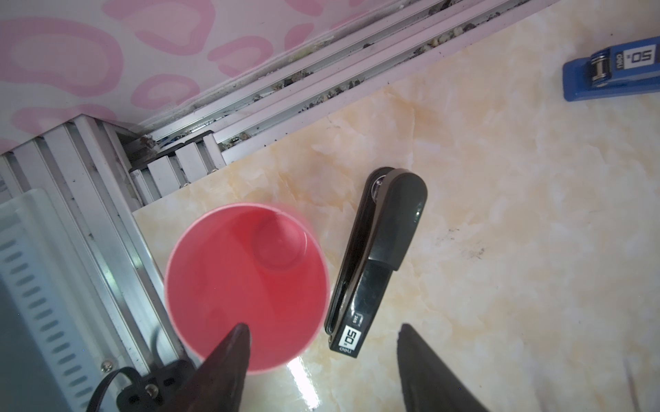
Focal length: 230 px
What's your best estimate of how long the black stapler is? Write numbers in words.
fourteen centimetres

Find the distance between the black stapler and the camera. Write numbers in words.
sixteen centimetres

